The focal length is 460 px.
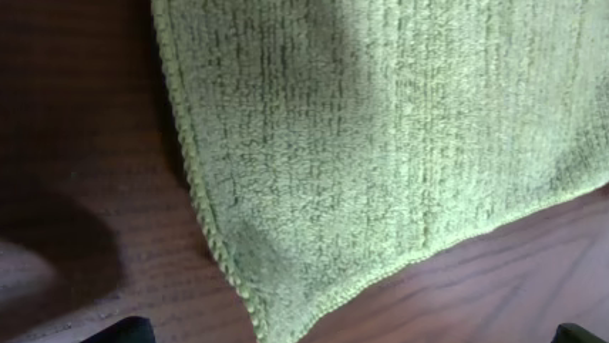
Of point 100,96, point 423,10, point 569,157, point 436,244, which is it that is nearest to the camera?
point 100,96

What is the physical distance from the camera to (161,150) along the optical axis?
11.0 centimetres

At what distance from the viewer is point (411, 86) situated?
15.5 cm

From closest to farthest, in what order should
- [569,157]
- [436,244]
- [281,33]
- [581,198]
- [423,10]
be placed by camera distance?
[281,33] < [423,10] < [436,244] < [569,157] < [581,198]

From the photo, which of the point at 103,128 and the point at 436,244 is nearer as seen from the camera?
the point at 103,128

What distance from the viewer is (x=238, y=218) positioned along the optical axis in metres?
0.11

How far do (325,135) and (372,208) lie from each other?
0.104ft

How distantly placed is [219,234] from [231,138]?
0.03 m

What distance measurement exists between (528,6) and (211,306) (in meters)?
0.18

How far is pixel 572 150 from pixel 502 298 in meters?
0.09

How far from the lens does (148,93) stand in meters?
0.11

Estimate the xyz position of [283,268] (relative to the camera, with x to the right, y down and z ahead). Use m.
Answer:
(-0.005, 0.025, 0.121)

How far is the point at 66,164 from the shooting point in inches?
3.86

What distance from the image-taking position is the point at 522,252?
0.24m

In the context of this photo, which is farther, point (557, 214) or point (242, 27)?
point (557, 214)

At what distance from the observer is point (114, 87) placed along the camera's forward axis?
0.333ft

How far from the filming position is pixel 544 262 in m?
0.26

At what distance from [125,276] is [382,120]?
8.7cm

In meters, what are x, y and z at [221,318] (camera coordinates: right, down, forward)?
(-0.022, 0.040, 0.128)

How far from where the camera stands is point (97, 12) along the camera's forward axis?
9.7 cm

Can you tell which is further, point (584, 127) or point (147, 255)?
point (584, 127)

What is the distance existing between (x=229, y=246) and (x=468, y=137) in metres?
0.11

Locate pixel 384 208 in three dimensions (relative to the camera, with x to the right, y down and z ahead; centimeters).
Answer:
(2.7, 1.3, 15.5)
